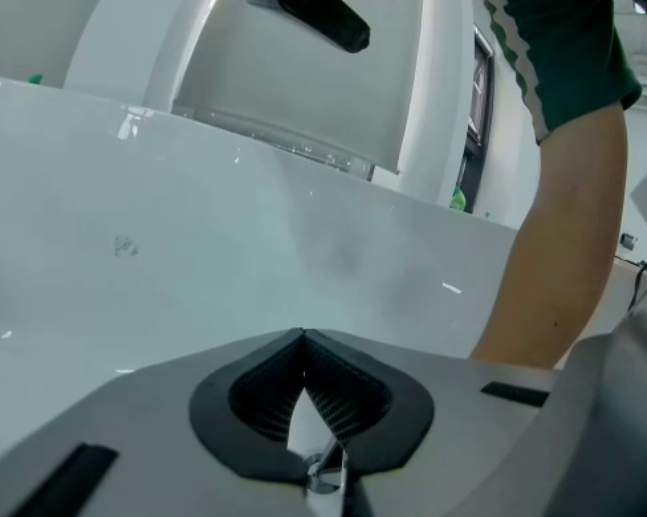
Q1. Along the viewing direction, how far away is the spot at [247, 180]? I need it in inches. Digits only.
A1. 10.5

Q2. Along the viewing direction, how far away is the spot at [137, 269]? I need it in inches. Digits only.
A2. 9.2

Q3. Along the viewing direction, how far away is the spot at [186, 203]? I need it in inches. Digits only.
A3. 9.5

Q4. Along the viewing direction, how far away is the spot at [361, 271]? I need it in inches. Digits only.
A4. 14.1

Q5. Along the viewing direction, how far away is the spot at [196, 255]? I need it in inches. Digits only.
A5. 10.7

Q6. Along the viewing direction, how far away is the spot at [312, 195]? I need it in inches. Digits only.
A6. 12.2

